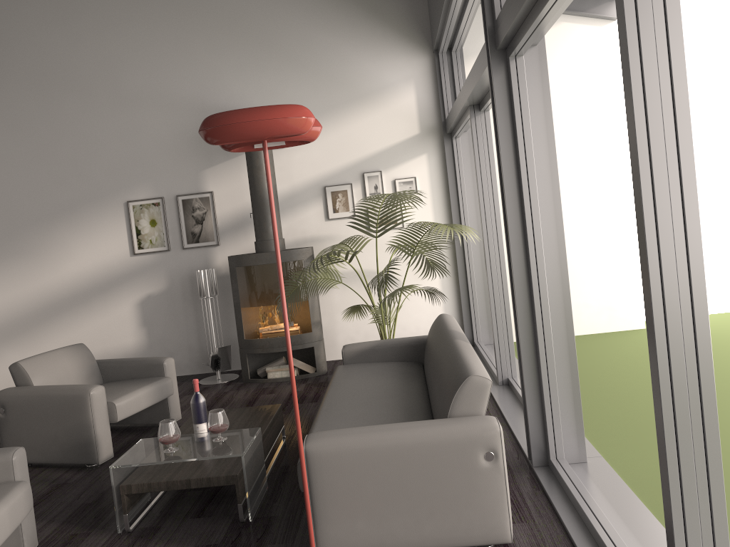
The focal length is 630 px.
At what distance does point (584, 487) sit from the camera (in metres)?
2.93

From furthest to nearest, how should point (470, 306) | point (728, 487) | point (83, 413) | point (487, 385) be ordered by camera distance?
point (470, 306)
point (83, 413)
point (728, 487)
point (487, 385)

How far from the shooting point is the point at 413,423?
8.76 feet

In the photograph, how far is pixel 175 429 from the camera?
3.25 m

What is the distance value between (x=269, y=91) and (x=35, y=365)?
11.5 ft

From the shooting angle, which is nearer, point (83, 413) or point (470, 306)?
point (83, 413)

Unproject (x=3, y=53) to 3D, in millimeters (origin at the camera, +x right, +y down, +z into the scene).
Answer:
(-3847, -2079, 6718)

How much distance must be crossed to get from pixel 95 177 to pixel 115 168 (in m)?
0.24

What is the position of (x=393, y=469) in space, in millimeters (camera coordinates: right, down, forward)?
(118, 903, 2591)

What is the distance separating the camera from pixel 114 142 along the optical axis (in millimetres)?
6708

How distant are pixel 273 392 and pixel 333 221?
191 centimetres

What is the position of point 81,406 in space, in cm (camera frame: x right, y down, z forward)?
(-185, 103, 413)

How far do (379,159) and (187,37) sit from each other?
7.83 feet

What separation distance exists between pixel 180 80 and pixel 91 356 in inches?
122

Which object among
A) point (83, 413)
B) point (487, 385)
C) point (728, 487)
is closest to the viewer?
point (487, 385)

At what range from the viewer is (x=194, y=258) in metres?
6.72

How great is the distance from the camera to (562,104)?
646 centimetres

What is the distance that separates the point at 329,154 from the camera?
6.60m

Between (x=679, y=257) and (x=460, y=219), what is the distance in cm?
475

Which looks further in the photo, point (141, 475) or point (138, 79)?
point (138, 79)

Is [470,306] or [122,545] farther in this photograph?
[470,306]

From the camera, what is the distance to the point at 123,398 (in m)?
4.33

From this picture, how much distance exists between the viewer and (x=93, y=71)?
6.68 m
